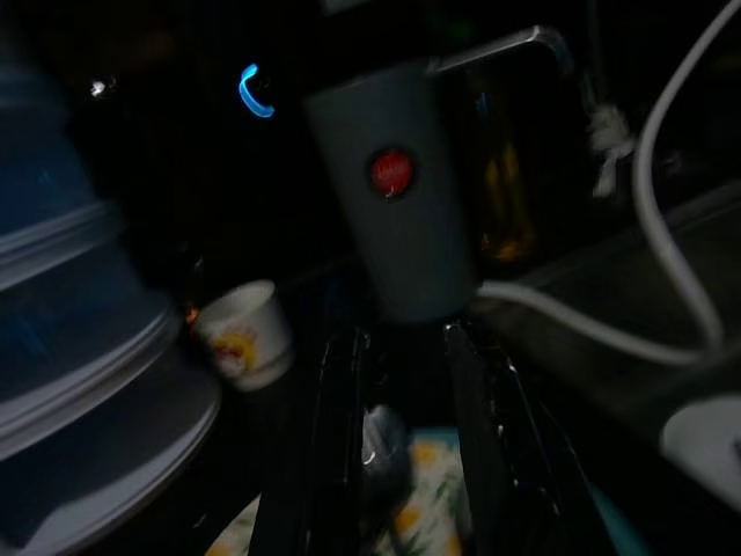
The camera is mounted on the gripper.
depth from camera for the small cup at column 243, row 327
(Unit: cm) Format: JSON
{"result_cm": 44.5}

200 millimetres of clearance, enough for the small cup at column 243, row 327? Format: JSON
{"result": true}

